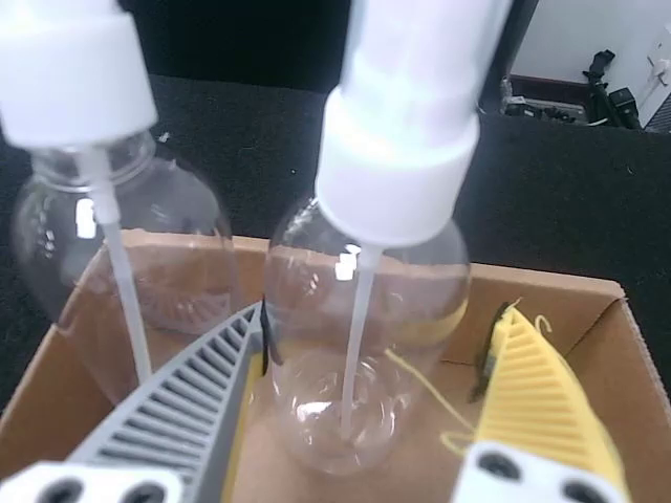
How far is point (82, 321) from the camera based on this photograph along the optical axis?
0.092 m

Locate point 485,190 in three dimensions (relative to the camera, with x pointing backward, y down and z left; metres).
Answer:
(-0.250, -0.029, -0.085)

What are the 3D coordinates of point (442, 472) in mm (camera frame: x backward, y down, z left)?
(-154, 73, -39)

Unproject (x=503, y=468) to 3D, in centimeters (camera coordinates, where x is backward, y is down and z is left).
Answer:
(-7.4, 3.5, -2.8)

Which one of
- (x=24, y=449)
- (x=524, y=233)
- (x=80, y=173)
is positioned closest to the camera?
(x=80, y=173)

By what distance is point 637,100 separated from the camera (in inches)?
50.49

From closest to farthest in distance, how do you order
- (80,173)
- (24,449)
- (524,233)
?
(80,173) → (24,449) → (524,233)

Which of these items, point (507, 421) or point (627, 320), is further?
point (627, 320)

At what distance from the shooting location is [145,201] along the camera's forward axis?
84 mm

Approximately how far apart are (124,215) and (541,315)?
119 millimetres

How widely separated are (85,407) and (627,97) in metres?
1.540

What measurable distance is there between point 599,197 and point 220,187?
0.196 m

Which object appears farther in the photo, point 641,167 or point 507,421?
point 641,167

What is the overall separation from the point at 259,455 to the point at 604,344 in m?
0.110

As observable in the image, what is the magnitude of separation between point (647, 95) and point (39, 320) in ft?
4.858

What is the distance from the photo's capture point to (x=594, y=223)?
9.32 inches

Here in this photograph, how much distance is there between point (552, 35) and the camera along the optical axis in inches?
54.94

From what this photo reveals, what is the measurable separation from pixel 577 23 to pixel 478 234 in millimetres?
1443

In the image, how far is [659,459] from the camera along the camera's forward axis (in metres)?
0.110

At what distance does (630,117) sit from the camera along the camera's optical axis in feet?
4.256

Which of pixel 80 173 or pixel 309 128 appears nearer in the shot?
pixel 80 173

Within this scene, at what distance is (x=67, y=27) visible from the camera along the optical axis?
6.3 centimetres

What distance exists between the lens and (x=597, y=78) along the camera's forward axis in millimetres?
1405
